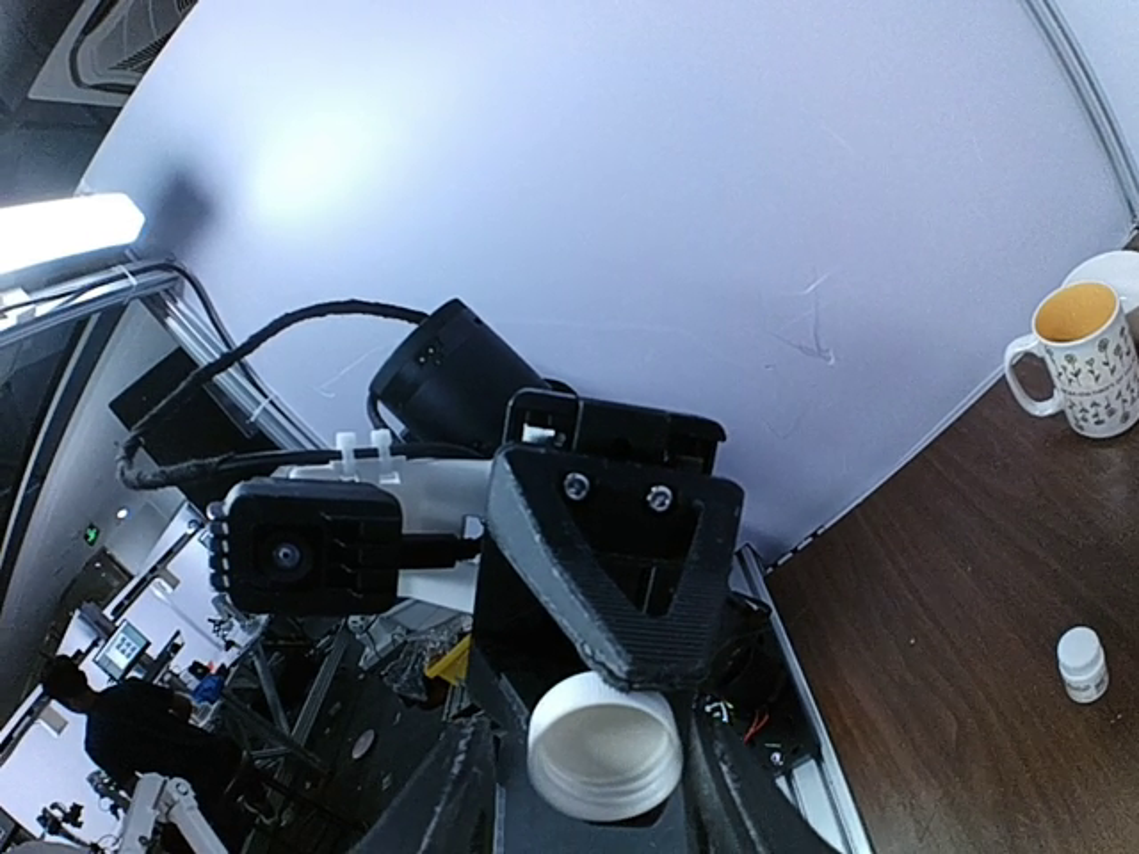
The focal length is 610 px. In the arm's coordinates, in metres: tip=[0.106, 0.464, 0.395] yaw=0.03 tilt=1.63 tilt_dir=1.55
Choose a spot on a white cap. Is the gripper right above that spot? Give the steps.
White cap: at (607, 760)
Going straight down, the gripper lands at: (588, 746)
Gap right in the picture ≈ 0.002 m
Gap up in the picture ≈ -0.002 m
Picture right, in the arm's axes = (cos(yaw), sin(yaw)) = (cos(0.03), sin(0.03)) = (1.000, 0.030)
Picture up, in the arm's axes = (-sin(yaw), cos(yaw)) = (-0.030, 1.000)
Move = gap right × picture right + gap up × picture up = 0.002 × (1.000, 0.030) + (-0.002) × (-0.030, 1.000) = (0.002, -0.002) m
New position = tip + move = (0.106, 0.464) + (0.002, -0.002) = (0.108, 0.462) m
Distance to move = √(0.002² + (-0.002)²) = 0.003 m
Lined up (within 0.02 m)? 0.003 < 0.02, so yes
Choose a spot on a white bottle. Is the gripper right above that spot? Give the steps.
White bottle: at (1081, 659)
Going straight down, the gripper lands at: (588, 746)
Gap right in the picture ≈ 0.137 m
Gap up in the picture ≈ 0.136 m
Picture right, in the arm's axes = (cos(yaw), sin(yaw)) = (cos(0.03), sin(0.03)) = (1.000, 0.030)
Picture up, in the arm's axes = (-sin(yaw), cos(yaw)) = (-0.030, 1.000)
Move = gap right × picture right + gap up × picture up = 0.137 × (1.000, 0.030) + 0.136 × (-0.030, 1.000) = (0.133, 0.140) m
New position = tip + move = (0.106, 0.464) + (0.133, 0.140) = (0.239, 0.604) m
Distance to move = √(0.133² + 0.140²) = 0.193 m
Lined up (within 0.02 m)? 0.193 ≥ 0.02, so no
